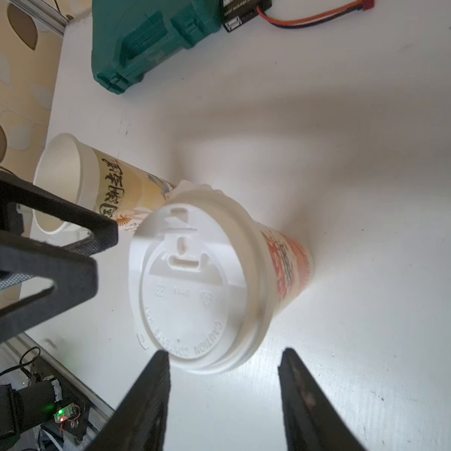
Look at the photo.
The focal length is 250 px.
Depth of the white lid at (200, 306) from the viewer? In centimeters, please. It's 13.3 cm away.
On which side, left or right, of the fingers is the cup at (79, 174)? It's left for the cup at (79, 174).
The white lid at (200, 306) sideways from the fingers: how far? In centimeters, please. Approximately 1.1 cm to the left.
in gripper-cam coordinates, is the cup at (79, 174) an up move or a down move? Nudge it up.
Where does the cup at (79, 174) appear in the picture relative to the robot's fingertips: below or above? In the picture, the cup at (79, 174) is above the robot's fingertips.
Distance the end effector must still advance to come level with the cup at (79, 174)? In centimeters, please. The cup at (79, 174) is 14.9 cm ahead.
